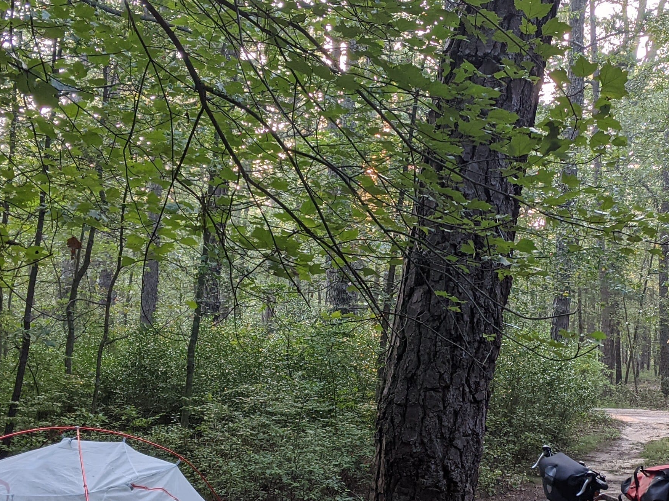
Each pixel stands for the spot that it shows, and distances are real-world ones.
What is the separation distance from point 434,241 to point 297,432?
809 centimetres

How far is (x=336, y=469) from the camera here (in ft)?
33.8

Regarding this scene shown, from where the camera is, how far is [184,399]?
12329 millimetres

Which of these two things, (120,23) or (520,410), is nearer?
(120,23)

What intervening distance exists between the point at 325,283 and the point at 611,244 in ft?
64.5

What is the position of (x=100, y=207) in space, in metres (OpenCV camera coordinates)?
(-1.08, -0.18, 4.17)

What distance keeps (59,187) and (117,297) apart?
17.5 meters

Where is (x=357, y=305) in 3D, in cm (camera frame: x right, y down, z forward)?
(44, 98, 1430)

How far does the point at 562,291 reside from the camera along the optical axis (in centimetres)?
721

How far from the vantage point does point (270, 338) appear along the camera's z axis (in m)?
13.8

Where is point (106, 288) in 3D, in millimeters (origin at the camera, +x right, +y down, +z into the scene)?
(-3804, 714, 14788)

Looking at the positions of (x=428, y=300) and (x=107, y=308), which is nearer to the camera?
(x=428, y=300)

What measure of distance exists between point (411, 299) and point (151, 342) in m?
9.93

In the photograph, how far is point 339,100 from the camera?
3.59 meters

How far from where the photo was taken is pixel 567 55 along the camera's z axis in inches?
130

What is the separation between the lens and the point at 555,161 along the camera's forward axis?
9.61 feet

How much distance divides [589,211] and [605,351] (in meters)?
24.5

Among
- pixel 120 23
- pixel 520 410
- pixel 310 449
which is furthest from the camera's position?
pixel 520 410

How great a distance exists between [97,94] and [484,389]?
7.18ft

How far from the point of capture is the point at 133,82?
5.19m

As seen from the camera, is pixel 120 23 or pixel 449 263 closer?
pixel 449 263

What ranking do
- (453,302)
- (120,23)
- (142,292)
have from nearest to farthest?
(453,302) → (120,23) → (142,292)

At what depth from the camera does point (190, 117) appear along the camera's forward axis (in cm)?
385
